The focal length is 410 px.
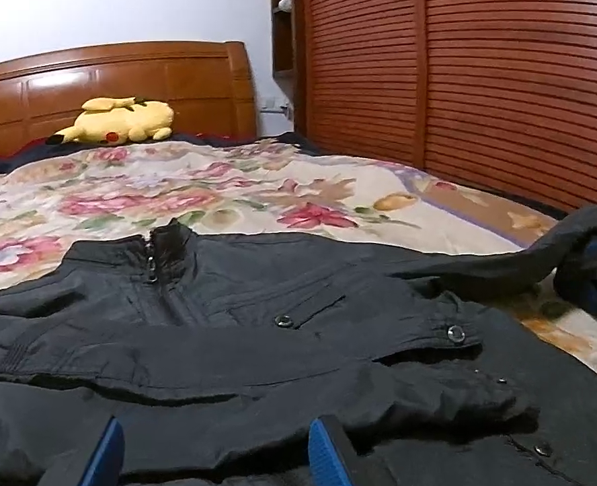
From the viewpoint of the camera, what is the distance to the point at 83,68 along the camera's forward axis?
1547 millimetres

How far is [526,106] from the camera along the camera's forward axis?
828 millimetres

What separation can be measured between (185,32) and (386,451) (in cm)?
203.2

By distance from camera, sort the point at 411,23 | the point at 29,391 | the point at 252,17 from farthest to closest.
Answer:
the point at 252,17
the point at 411,23
the point at 29,391

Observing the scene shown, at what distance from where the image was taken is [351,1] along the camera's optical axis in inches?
51.88

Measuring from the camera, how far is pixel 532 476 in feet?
0.61

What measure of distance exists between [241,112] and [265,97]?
0.770 ft

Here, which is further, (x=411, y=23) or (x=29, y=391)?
(x=411, y=23)

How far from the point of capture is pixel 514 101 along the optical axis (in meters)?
0.85

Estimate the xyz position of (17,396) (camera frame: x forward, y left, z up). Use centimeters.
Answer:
(21.1, 18.2, -9.6)

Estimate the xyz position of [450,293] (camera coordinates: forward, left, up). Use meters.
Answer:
(0.396, -0.154, -0.044)

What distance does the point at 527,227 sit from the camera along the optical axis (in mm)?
643

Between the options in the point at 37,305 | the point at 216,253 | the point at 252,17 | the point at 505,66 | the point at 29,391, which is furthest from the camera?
the point at 252,17

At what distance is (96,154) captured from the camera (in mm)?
1374

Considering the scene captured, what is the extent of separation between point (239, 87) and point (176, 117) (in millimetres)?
354

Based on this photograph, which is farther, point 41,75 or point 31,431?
point 41,75

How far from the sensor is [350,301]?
1.307 feet

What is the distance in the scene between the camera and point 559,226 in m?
0.43

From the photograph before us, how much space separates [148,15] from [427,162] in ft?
4.72

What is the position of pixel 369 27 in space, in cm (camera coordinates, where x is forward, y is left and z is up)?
(127.5, -27.0, 74.3)

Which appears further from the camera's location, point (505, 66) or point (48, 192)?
point (48, 192)

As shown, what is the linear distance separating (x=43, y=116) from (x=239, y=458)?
5.844 ft

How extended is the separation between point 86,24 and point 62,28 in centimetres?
11.0
